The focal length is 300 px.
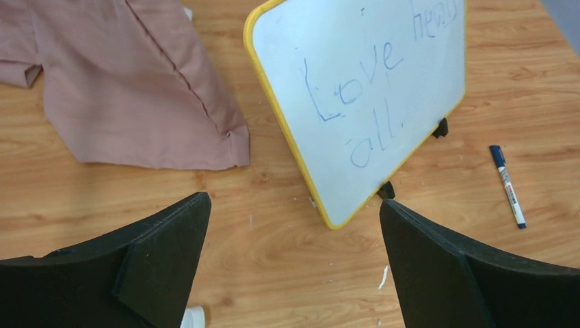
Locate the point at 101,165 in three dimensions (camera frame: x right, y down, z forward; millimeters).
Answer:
(-277, -3, 419)

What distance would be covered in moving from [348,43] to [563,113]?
20.23 inches

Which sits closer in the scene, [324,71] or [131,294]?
[131,294]

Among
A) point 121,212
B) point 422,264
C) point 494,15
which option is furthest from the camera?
point 494,15

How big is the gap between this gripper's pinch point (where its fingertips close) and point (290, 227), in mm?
271

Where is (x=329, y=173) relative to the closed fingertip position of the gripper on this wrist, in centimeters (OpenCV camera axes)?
(4.0, -1.1, 19.2)

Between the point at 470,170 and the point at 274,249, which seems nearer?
the point at 274,249

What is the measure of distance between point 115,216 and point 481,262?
434mm

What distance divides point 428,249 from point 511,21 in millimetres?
775

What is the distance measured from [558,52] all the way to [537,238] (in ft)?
1.408

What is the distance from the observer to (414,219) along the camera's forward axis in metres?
0.112

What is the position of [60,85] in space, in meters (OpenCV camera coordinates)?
(-0.355, -0.124, 0.441)

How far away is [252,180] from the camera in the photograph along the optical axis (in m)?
0.433

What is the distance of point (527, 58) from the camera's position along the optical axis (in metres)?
0.597

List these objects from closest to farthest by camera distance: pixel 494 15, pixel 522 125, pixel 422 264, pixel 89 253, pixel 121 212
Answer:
1. pixel 89 253
2. pixel 422 264
3. pixel 121 212
4. pixel 522 125
5. pixel 494 15

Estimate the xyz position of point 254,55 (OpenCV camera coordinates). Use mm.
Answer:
(-33, -91, 240)

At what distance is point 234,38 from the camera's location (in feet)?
1.768

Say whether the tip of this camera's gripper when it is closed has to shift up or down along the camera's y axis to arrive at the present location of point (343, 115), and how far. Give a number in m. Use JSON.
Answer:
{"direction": "up", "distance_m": 0.075}

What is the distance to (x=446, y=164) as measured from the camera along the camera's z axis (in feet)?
1.567

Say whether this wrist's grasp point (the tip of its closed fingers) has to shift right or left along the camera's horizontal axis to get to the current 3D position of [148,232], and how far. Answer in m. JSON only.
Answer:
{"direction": "left", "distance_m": 0.045}

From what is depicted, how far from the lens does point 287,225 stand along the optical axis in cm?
41.2

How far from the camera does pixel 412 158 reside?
476 millimetres

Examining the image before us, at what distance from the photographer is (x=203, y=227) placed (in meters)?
0.142

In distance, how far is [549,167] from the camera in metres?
0.496

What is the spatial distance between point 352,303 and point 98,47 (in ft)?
1.509

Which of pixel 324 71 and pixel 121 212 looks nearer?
pixel 324 71

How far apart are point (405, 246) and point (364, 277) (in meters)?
0.309
